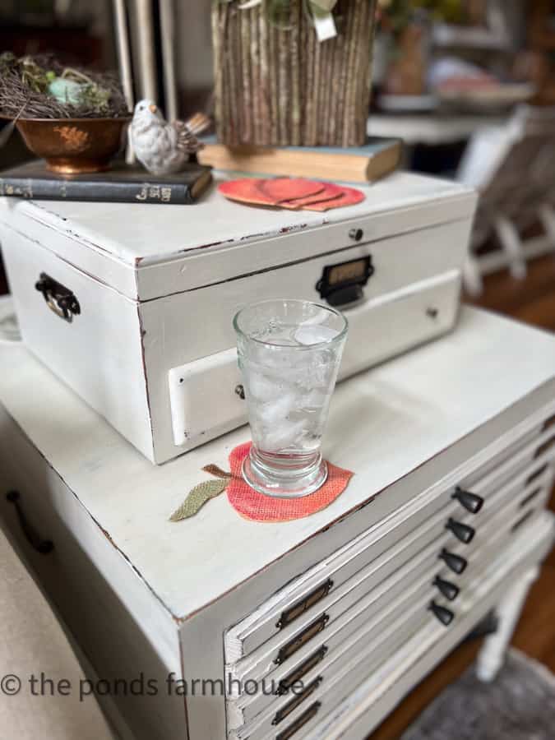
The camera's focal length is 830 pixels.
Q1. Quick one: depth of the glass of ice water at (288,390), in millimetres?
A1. 635 millimeters.

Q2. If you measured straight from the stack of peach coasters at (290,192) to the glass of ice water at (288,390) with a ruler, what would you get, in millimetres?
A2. 244 millimeters.

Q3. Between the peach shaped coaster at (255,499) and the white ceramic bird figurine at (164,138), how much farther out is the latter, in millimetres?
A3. 110 millimeters.

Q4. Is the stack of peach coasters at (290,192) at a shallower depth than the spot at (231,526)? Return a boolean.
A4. False

